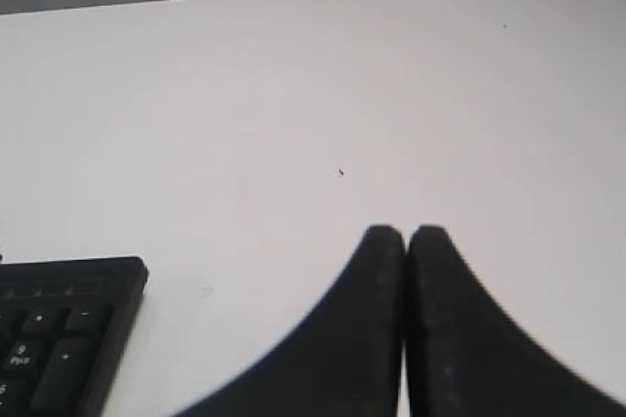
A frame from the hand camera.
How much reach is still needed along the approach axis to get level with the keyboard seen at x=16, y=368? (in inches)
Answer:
5.6 inches
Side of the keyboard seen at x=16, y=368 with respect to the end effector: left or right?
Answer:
Left
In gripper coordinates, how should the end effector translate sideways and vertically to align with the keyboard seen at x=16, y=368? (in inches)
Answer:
6.1 inches to the left; 5.0 inches down
